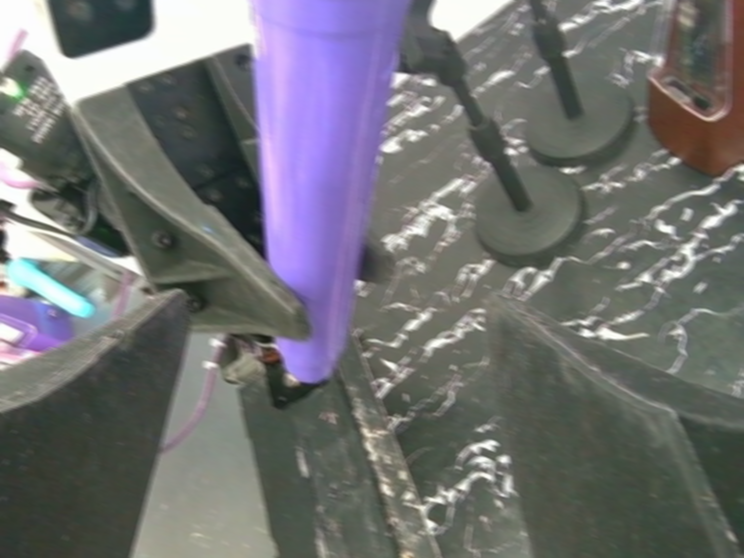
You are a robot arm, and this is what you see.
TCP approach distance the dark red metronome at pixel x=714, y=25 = 28.0 centimetres
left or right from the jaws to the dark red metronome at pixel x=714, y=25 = Right
